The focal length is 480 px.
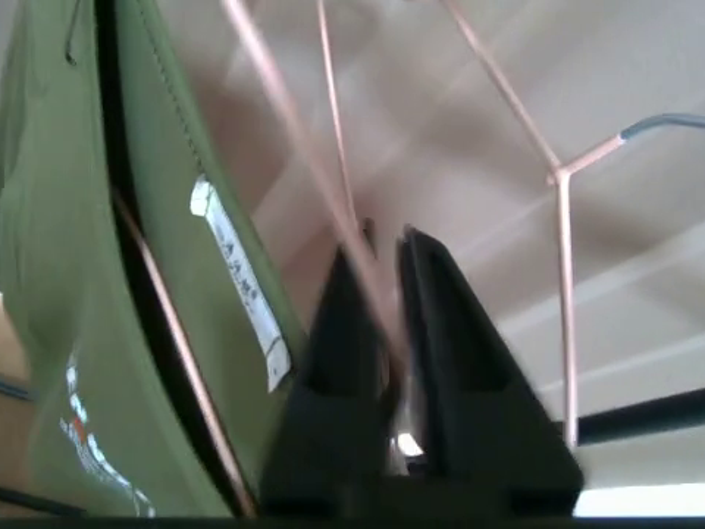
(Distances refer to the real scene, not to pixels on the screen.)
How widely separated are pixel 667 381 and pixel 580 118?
23.17 inches

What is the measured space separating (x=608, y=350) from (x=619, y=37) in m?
0.534

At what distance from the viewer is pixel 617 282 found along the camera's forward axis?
56.8 cm

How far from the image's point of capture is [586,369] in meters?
0.785

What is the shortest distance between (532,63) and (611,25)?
0.180 feet

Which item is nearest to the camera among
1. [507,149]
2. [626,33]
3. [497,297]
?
[626,33]

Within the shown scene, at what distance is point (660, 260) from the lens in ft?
1.711

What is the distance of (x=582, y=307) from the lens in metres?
0.628

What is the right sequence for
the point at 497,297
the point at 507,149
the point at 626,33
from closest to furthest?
1. the point at 626,33
2. the point at 507,149
3. the point at 497,297

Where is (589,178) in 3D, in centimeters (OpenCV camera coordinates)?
(22.0, -8.0, 43.6)

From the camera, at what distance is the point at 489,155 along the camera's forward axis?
0.456 m

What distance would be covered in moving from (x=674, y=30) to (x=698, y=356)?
21.64 inches

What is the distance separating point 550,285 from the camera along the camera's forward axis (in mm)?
594

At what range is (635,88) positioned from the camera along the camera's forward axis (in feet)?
1.152

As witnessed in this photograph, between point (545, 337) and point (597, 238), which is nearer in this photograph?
point (597, 238)

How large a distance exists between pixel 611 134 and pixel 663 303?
12.21 inches

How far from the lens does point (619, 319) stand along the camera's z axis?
25.13 inches

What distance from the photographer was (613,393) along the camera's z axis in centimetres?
83.9

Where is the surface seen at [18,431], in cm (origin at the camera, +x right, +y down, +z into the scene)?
(-58.1, 29.0, 81.2)

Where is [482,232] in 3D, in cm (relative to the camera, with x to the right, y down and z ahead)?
(15.1, -3.6, 54.9)

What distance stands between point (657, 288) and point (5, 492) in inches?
40.56

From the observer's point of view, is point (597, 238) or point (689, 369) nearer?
point (597, 238)

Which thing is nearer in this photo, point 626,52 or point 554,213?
point 626,52
